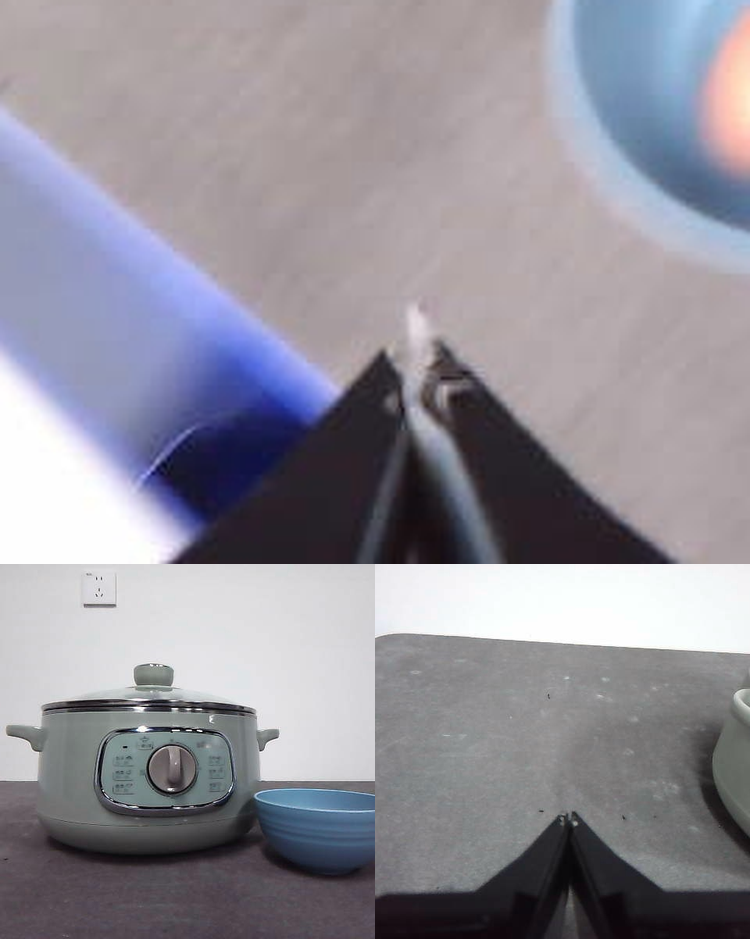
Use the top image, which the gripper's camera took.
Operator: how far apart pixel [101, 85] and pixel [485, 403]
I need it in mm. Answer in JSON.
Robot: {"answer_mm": 318}
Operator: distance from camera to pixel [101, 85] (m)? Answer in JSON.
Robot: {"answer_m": 0.41}
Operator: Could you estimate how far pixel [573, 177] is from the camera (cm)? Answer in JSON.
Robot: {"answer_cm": 36}
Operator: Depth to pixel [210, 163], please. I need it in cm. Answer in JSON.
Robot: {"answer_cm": 39}
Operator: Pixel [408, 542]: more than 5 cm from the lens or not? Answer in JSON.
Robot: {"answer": true}
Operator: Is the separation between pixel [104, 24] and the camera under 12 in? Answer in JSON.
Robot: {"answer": false}
